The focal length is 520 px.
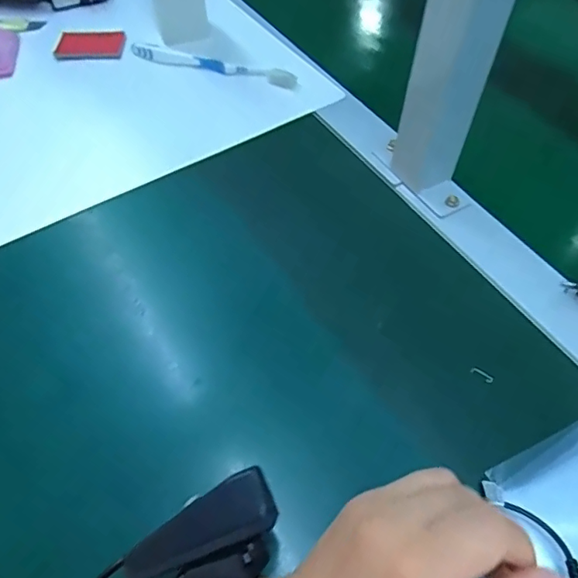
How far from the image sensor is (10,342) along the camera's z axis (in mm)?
470

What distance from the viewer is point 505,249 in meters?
0.424

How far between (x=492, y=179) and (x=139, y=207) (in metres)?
0.391

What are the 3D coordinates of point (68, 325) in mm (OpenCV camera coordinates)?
(-216, 35, 509)

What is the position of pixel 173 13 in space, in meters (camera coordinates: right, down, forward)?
(-0.129, -0.306, 0.577)

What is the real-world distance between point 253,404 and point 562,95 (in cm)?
49.7

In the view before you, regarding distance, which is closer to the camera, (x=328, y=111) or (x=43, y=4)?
(x=328, y=111)

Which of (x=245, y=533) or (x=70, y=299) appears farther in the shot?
(x=70, y=299)

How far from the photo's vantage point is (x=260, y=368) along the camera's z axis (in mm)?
638

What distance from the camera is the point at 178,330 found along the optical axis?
594 mm

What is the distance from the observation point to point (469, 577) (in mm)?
183

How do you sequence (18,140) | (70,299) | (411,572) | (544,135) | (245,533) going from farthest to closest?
(18,140), (544,135), (70,299), (245,533), (411,572)

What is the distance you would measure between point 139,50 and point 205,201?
8.03 inches

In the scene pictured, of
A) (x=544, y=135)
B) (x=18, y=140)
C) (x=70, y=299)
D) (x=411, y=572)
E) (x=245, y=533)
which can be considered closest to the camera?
(x=411, y=572)

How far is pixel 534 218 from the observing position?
58.6 centimetres

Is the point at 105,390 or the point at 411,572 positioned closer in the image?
the point at 411,572

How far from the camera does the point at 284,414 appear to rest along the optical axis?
2.149 feet

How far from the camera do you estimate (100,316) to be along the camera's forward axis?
52.8cm

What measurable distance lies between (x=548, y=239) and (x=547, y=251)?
0.043 ft

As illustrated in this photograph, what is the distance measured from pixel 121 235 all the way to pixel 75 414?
0.213m

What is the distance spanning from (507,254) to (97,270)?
370 mm

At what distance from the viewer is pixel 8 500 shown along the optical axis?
0.538 metres

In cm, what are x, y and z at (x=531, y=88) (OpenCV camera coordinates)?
(26.2, -21.6, 56.1)
